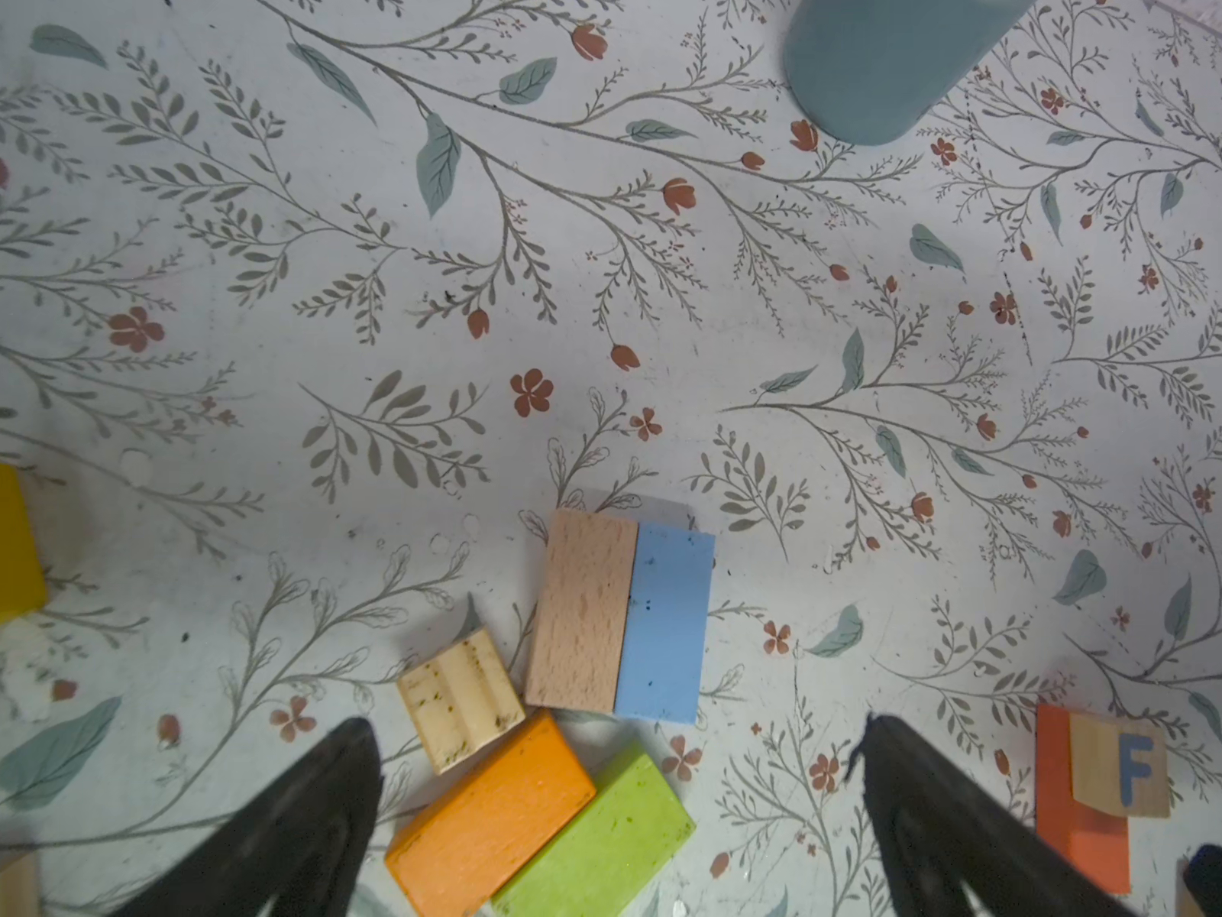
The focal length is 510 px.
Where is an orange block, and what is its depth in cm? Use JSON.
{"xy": [479, 832], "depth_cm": 15.5}
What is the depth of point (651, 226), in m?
0.22
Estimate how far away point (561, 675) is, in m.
0.17
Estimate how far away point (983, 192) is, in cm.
26.5
